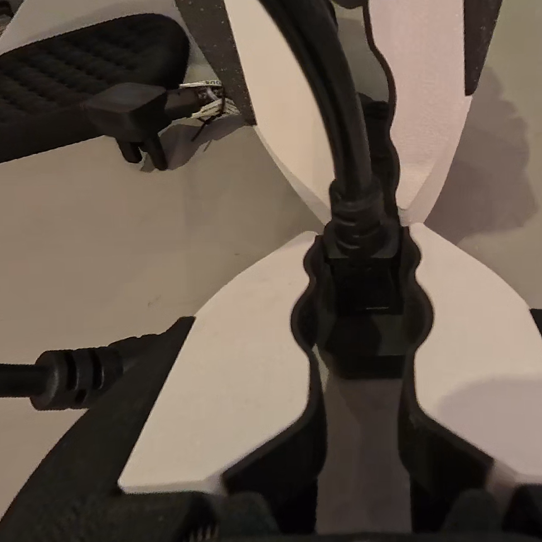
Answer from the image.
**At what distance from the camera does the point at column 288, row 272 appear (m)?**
~0.11 m

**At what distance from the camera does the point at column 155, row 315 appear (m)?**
~0.22 m

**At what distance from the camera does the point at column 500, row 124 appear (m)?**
~0.21 m

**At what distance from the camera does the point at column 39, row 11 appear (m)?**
~0.50 m

